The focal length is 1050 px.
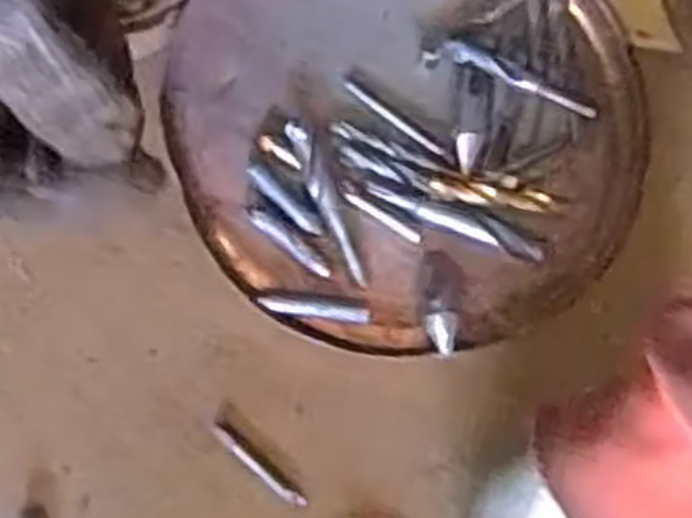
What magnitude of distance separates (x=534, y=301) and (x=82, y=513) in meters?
0.205

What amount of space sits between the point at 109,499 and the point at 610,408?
20.3 centimetres

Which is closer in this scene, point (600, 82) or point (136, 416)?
point (136, 416)

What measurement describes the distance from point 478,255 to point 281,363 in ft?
0.315

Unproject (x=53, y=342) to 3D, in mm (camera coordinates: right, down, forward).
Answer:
(-121, 35, 430)

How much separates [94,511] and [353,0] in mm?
244

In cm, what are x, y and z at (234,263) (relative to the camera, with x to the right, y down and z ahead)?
(-4.6, 0.2, 43.8)

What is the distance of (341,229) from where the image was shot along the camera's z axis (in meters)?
0.443

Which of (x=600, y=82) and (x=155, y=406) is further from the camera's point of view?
(x=600, y=82)

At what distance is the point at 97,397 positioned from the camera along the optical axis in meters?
0.429

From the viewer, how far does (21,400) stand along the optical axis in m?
0.425

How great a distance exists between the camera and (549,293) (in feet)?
1.485

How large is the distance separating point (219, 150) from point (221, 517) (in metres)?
0.150

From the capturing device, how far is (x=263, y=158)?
44.4cm

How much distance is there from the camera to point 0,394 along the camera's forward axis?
42.4cm

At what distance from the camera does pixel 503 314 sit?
1.476 feet

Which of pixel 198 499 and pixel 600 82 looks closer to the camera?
pixel 198 499

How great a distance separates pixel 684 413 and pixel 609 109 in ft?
0.665

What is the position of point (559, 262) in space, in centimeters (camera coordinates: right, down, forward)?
(9.1, 0.1, 45.6)

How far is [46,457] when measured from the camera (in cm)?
42.1

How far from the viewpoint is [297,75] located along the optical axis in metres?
0.456
